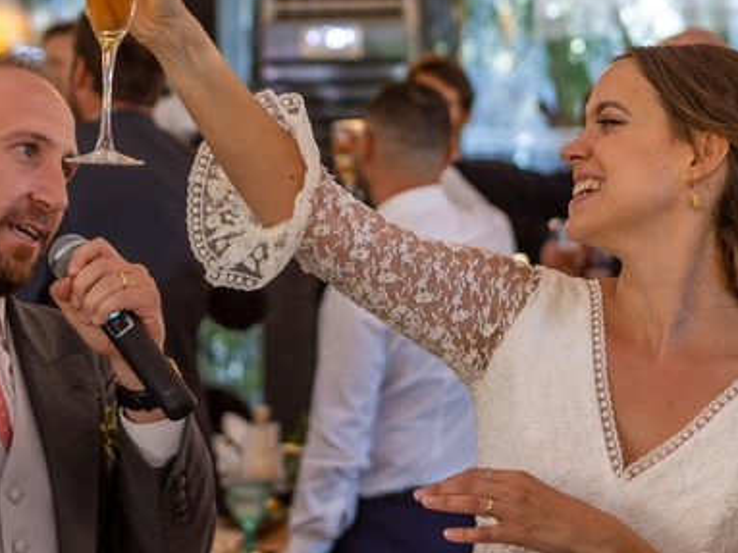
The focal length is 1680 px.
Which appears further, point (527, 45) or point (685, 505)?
point (527, 45)

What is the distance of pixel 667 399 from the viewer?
2.08 meters

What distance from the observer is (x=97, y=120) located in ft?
11.3

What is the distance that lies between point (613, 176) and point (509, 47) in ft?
19.8

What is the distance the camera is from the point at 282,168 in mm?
1907

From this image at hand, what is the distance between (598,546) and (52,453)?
71 centimetres

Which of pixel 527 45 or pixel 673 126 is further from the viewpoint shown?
pixel 527 45

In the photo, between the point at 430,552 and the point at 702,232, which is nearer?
the point at 702,232

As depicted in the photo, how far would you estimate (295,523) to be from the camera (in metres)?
3.79

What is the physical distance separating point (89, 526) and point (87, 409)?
6.1 inches

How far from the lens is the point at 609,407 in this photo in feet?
6.78

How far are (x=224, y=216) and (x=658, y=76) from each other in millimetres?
582

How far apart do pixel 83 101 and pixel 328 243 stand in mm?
1753

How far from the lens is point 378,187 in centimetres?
397

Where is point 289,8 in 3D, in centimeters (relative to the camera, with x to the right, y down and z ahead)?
(-36, -122, 761)

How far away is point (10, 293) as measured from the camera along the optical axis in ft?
6.88

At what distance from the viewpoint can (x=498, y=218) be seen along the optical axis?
162 inches

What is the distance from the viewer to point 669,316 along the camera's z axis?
2139 millimetres

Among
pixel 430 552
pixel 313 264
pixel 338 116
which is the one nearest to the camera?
pixel 313 264

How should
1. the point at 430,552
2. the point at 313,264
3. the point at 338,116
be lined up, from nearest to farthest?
the point at 313,264 → the point at 430,552 → the point at 338,116

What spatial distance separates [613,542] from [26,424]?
76cm

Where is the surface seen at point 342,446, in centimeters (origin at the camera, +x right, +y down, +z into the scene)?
(-6, 38, 375)

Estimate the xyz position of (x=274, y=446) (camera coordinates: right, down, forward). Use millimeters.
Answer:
(-239, 429, 4256)
